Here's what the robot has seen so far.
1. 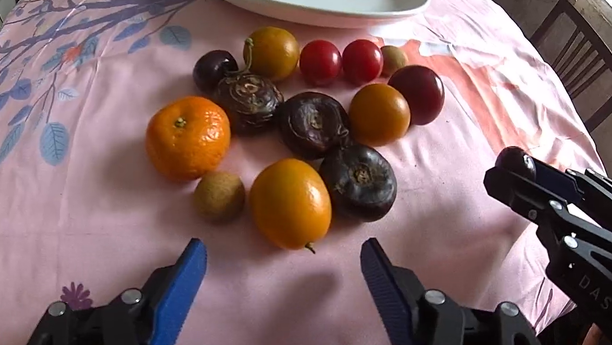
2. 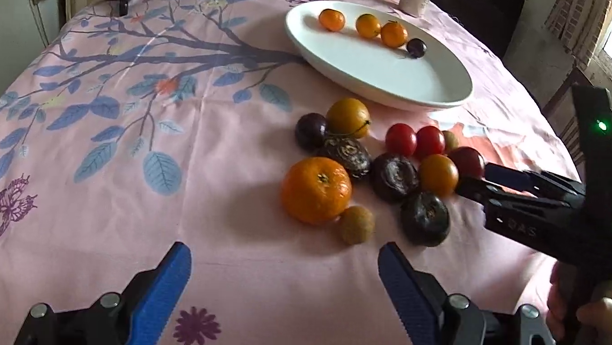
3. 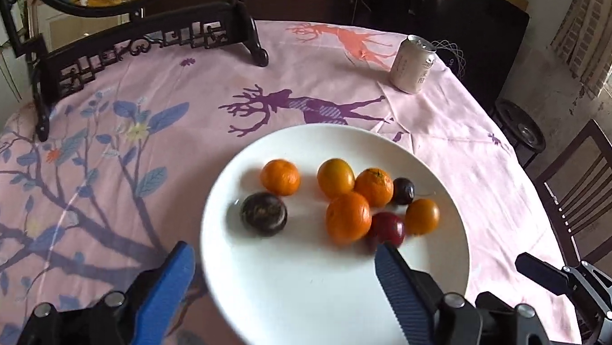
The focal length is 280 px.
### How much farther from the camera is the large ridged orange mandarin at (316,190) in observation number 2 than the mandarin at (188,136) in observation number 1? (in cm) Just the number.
4.1

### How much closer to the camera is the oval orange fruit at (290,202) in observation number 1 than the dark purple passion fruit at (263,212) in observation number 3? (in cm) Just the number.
12.2

